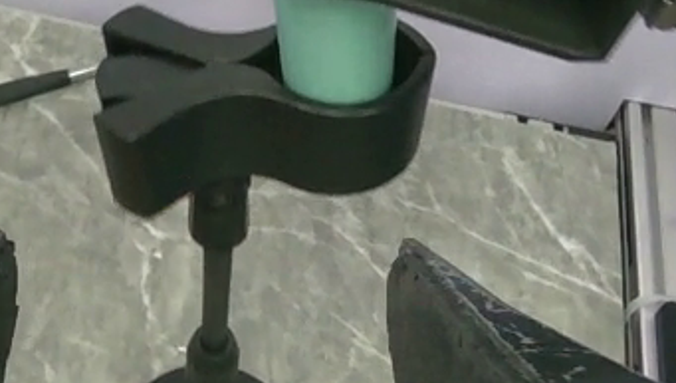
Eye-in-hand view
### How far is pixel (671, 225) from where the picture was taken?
656mm

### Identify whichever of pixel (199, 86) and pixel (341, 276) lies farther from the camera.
Pixel (341, 276)

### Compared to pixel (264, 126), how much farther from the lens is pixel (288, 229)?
367mm

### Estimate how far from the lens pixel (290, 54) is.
228mm

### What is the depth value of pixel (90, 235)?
575mm

